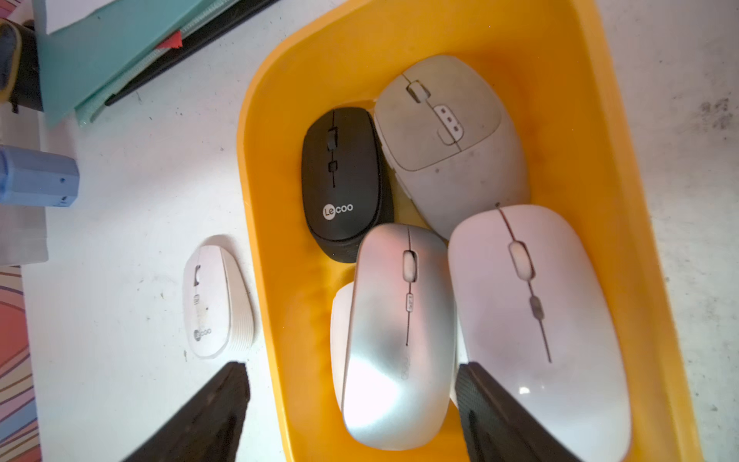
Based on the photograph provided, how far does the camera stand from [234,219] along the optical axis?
0.238 m

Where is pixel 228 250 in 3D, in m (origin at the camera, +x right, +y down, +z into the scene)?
(-0.120, 0.018, 0.241)

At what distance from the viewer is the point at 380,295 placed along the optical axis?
5.41 inches

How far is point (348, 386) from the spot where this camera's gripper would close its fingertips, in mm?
51

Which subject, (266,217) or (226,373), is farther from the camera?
(266,217)

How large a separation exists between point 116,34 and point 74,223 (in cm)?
23.3

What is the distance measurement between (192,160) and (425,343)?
0.261 meters

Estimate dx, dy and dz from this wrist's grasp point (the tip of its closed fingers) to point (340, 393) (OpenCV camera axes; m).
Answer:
(-0.011, 0.044, 0.066)

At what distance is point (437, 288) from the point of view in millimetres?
139

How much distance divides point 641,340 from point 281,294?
0.165m

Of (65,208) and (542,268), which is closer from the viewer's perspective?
(542,268)

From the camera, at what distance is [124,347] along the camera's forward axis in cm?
29.9

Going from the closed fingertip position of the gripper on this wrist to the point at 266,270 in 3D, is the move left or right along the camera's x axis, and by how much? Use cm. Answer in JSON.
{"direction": "left", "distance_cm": 5.5}

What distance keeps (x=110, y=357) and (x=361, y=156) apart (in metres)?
0.379

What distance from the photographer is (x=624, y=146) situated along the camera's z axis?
3.71 inches

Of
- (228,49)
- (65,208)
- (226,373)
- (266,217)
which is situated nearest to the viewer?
(226,373)

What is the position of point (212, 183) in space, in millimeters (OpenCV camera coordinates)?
(-138, -42, 246)

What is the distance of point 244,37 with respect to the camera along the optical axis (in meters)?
0.230

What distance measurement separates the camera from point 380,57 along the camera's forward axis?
155mm

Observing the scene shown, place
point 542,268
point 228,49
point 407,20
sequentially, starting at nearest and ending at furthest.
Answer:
point 542,268 < point 407,20 < point 228,49

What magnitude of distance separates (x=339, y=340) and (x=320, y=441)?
0.183 ft

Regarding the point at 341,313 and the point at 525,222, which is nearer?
the point at 525,222

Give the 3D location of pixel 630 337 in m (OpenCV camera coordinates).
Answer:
(0.106, 0.039, 0.100)

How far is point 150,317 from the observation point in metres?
0.282

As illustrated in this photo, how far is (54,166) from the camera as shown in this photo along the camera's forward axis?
30.5 cm

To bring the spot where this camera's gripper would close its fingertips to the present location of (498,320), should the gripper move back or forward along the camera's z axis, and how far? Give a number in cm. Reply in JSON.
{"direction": "forward", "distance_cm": 1.9}

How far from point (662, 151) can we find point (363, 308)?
17.7 cm
